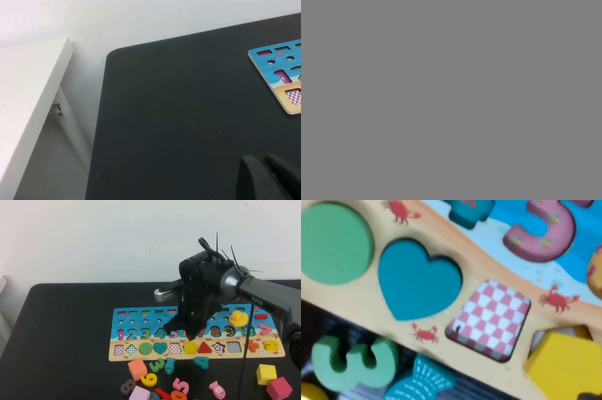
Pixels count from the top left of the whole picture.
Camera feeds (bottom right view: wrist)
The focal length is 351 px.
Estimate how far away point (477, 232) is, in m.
0.152
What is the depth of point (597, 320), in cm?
16.3
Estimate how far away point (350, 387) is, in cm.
17.0
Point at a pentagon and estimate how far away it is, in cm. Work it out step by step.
Pixel: (565, 367)
Endpoints: (541, 390), (597, 343)
Apparent size = √((597 - 541)² + (390 - 343)²) = 73 px
Physical size ≈ 3.2 cm
Depth = focal length × physical size / apparent size = 351 × 3.2 / 73 = 15.4 cm
